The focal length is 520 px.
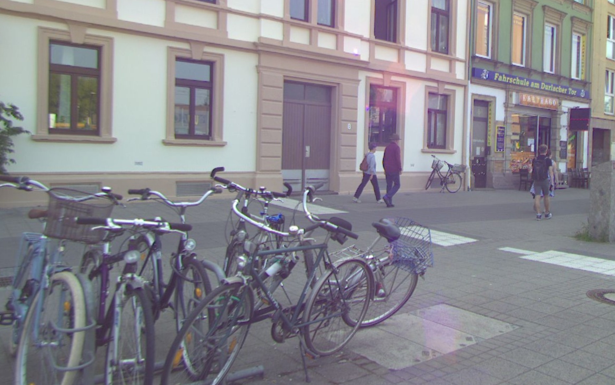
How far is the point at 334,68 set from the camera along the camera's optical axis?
1507 centimetres

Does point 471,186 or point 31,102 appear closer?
point 31,102

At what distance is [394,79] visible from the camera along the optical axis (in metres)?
16.5

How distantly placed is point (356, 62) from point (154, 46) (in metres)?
5.71

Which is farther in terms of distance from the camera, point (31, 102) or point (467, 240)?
point (31, 102)

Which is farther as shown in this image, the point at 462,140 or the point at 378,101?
the point at 462,140

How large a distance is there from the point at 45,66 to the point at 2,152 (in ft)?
6.05

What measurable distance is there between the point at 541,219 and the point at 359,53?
7221mm

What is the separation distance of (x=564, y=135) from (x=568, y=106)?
132 centimetres

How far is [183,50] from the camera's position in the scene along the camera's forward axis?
12.8 m

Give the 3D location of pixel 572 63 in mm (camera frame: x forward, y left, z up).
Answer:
(22331, -12126, 5660)

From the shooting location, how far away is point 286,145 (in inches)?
582

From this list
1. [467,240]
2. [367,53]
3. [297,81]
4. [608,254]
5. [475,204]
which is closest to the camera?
[608,254]

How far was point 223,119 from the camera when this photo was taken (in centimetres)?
1352

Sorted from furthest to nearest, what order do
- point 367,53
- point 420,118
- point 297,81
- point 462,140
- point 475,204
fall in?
point 462,140 → point 420,118 → point 367,53 → point 297,81 → point 475,204

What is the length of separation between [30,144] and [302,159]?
21.5 ft

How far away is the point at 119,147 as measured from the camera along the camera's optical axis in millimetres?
12300

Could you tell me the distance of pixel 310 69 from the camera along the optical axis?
1461 centimetres

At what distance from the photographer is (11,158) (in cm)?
1123

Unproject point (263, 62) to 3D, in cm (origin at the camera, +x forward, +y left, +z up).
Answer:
(1381, 111, 327)

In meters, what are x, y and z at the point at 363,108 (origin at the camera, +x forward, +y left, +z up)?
(15.94, -1.76, 2.48)

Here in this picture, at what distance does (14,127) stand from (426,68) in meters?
11.9

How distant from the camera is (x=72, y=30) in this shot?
11.5 meters
